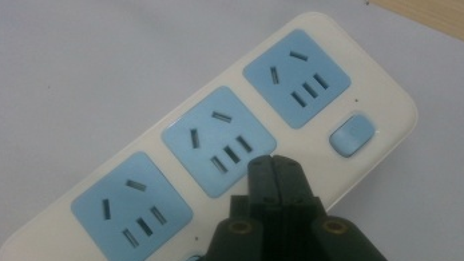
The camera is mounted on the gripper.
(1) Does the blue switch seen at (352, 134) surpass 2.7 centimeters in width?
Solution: no
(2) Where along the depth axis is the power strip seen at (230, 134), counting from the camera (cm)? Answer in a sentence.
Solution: The distance from the camera to the power strip seen at (230, 134) is 11.5 centimeters.
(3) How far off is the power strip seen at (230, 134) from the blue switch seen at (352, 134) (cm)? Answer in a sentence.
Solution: The segment joining the blue switch seen at (352, 134) and the power strip seen at (230, 134) has a length of 4.8 centimeters.
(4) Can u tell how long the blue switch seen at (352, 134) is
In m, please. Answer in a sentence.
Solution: In real life, the blue switch seen at (352, 134) is about 0.018 meters long.
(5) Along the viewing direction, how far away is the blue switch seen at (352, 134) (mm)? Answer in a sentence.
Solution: In camera coordinates, the blue switch seen at (352, 134) has a depth of 116 millimeters.
